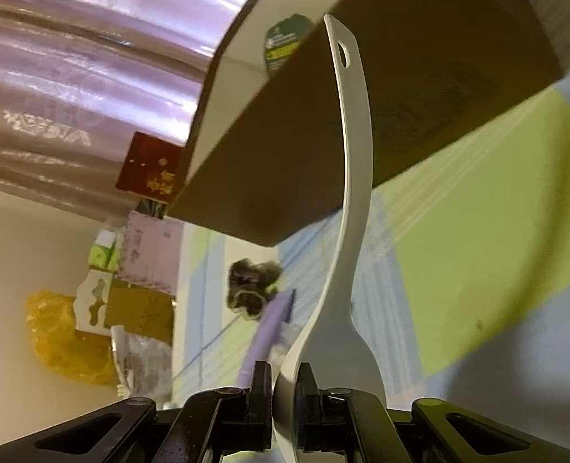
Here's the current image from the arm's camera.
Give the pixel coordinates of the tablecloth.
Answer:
(504, 233)
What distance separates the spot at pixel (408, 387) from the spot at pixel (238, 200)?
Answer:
approx 7.9 inches
